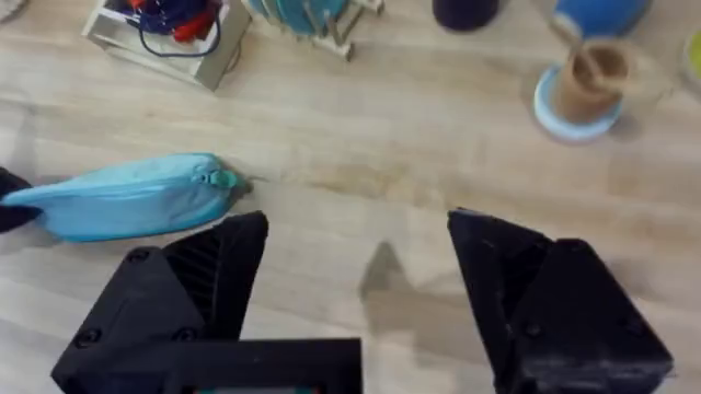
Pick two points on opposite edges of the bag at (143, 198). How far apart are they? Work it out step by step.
Real size ≈ 22.6 cm
Endpoints: (39, 218), (236, 181)
Size in pixels = √((236 − 39)² + (218 − 181)²) = 200 px
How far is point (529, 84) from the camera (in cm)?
42.7
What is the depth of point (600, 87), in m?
0.338
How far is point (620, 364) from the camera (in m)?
0.097
